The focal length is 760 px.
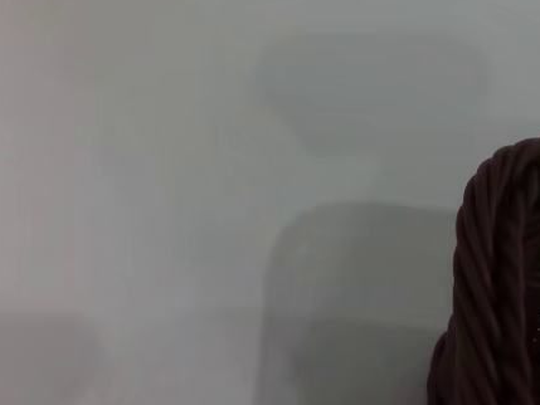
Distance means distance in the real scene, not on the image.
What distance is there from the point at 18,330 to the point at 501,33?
23.6 centimetres

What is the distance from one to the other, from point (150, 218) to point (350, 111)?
0.094 metres

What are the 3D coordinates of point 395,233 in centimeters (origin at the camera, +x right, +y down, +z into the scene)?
(4.9, 1.2, 29.5)

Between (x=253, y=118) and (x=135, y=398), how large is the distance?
0.391ft

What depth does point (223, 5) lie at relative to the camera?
13.38 inches

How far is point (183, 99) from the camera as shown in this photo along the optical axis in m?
0.318

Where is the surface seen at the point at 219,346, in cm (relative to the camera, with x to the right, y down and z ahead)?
(-1.8, 5.1, 27.2)

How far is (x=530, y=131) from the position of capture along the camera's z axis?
317 millimetres

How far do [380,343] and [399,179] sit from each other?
0.068m

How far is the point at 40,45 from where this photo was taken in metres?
0.324

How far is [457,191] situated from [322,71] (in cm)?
7.7

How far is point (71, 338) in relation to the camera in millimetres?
271

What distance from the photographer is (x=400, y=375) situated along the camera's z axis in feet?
0.891

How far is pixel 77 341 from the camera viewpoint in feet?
0.889

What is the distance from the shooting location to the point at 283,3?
0.342m

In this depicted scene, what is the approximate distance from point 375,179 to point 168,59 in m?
0.102

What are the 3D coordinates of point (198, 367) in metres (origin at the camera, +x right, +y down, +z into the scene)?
(-0.025, 0.057, 0.268)

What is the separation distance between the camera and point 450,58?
333mm
